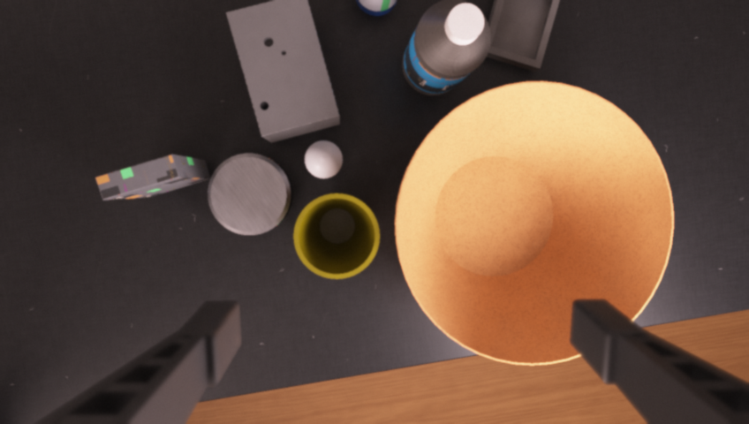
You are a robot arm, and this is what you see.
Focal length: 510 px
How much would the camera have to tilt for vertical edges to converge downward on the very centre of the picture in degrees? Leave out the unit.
5
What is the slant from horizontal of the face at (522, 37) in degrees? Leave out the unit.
0
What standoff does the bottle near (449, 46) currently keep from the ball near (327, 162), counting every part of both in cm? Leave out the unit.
10.7
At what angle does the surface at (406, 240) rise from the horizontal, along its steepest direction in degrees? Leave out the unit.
66
